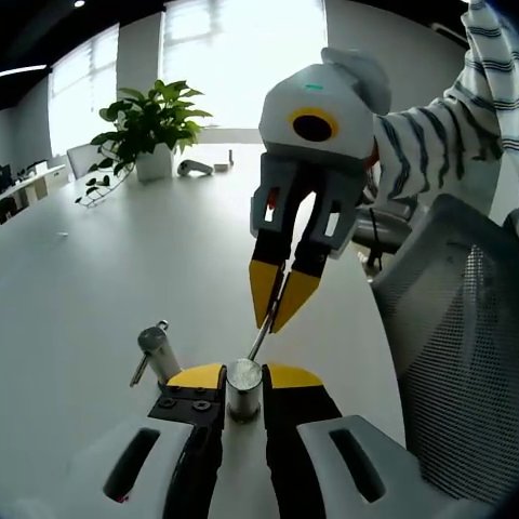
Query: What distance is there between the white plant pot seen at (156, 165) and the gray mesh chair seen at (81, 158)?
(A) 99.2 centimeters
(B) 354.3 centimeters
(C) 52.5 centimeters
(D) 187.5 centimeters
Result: (A)
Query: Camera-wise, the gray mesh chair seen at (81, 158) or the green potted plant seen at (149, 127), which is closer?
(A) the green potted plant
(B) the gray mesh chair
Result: (A)
